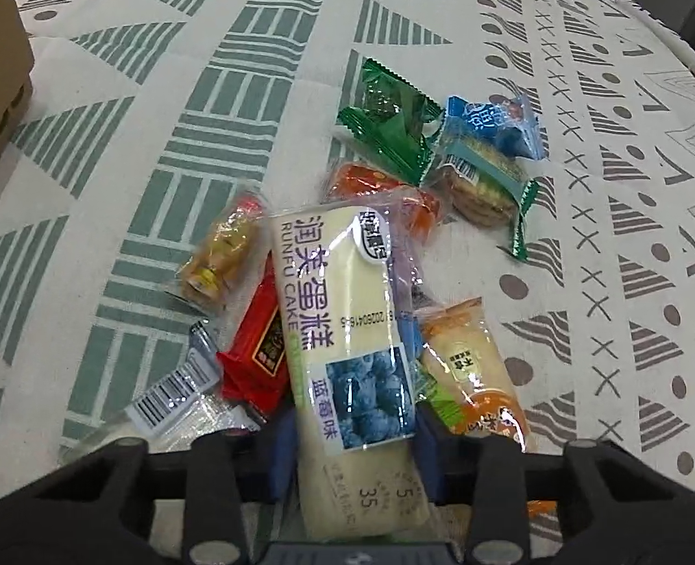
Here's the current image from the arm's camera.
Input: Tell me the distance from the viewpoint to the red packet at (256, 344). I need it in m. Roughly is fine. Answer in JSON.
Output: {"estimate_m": 0.16}
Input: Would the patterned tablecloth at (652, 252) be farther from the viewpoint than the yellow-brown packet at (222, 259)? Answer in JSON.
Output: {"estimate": true}
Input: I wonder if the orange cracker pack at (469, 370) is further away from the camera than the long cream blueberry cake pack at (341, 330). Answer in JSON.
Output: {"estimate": true}
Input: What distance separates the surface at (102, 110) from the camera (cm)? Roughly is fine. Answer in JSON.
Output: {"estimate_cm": 22}
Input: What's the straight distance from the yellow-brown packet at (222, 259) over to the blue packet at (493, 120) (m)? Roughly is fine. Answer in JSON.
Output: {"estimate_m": 0.17}
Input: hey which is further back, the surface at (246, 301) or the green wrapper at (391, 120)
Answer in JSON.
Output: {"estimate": "green wrapper at (391, 120)"}
